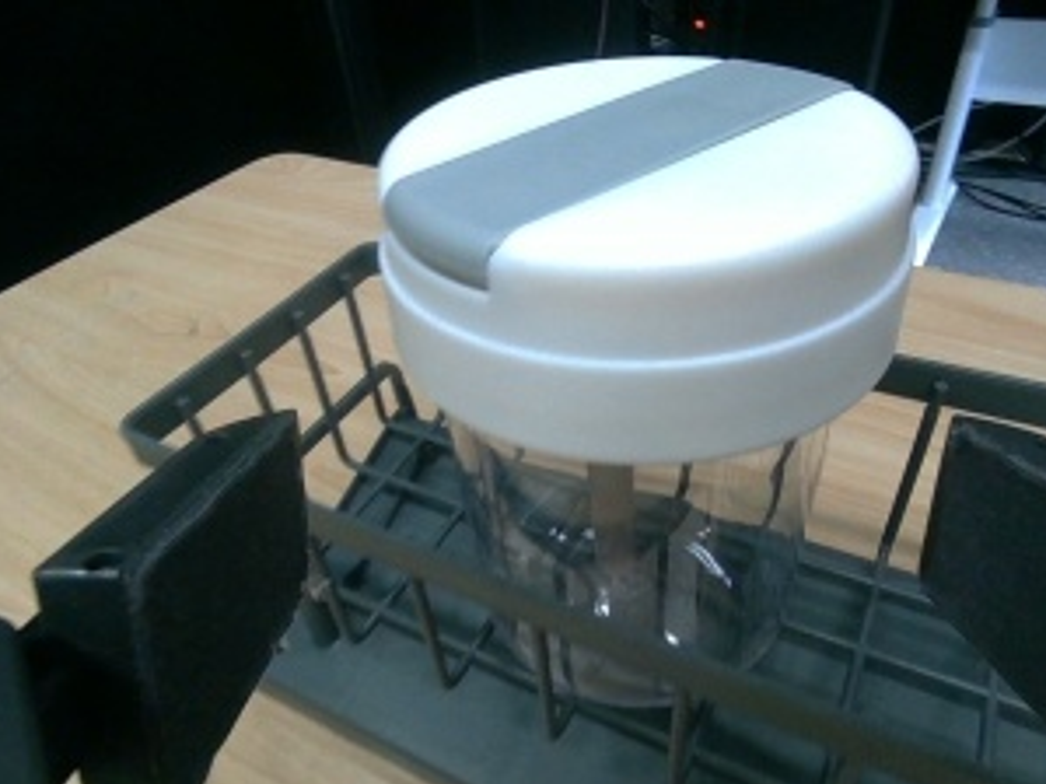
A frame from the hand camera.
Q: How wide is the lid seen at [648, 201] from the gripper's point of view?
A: About 7.4 centimetres
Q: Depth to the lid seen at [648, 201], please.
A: About 9.5 centimetres
